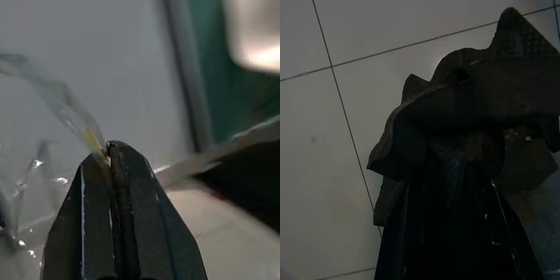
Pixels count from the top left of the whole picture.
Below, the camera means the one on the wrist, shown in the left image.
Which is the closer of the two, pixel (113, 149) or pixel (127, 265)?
Pixel (127, 265)
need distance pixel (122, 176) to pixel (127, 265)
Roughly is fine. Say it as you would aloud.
Twenty-one millimetres
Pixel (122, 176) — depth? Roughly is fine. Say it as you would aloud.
Eighty-eight millimetres
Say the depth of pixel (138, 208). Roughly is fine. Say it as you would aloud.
Eighty millimetres
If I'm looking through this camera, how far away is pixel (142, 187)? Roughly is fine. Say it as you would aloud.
Eighty-seven millimetres
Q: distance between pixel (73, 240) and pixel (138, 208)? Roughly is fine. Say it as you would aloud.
Fourteen millimetres
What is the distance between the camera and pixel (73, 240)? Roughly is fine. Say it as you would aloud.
Seventy-four millimetres
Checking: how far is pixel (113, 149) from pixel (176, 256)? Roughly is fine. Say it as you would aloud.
Thirty-two millimetres
